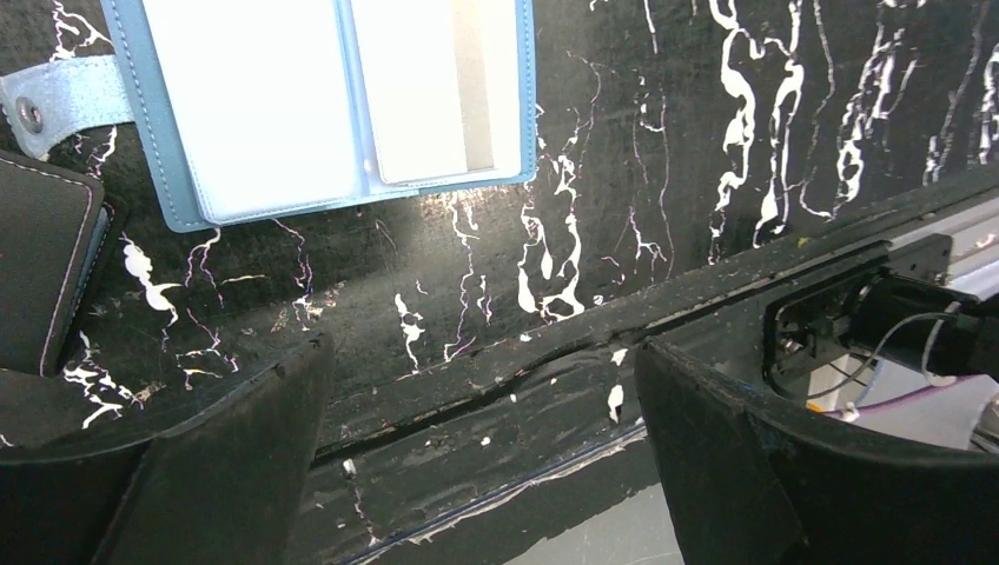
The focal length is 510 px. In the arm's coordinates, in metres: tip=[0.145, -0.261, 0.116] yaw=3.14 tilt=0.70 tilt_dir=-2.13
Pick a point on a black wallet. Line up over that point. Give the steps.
Black wallet: pixel (57, 214)
Spot straight below the gripper: (395, 265)
Offset right in the image ≈ -0.118 m
Offset up in the image ≈ 0.034 m
Image right, in the arm's axes = (cos(yaw), sin(yaw)) = (cos(3.14), sin(3.14)) = (-1.000, 0.002)
Image up, in the arm's axes = (-sin(yaw), cos(yaw)) = (-0.002, -1.000)
Move = offset right × image right + offset up × image up = -0.118 × (-1.000, 0.002) + 0.034 × (-0.002, -1.000) = (0.118, -0.034) m
New position = tip + move = (0.145, -0.261) + (0.118, -0.034) = (0.263, -0.295) m
Length of the move = √(0.118² + (-0.034)²) = 0.123 m
Already lined up (within 0.02 m)? 0.123 ≥ 0.02, so no
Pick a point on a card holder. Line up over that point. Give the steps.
Card holder: pixel (365, 108)
Spot straight below the gripper: (395, 265)
Offset right in the image ≈ -0.012 m
Offset up in the image ≈ 0.069 m
Image right, in the arm's axes = (cos(yaw), sin(yaw)) = (cos(3.14), sin(3.14)) = (-1.000, 0.002)
Image up, in the arm's axes = (-sin(yaw), cos(yaw)) = (-0.002, -1.000)
Move = offset right × image right + offset up × image up = -0.012 × (-1.000, 0.002) + 0.069 × (-0.002, -1.000) = (0.012, -0.069) m
New position = tip + move = (0.145, -0.261) + (0.012, -0.069) = (0.157, -0.330) m
Length of the move = √(0.012² + (-0.069)²) = 0.070 m
Already lined up (within 0.02 m)? 0.070 ≥ 0.02, so no
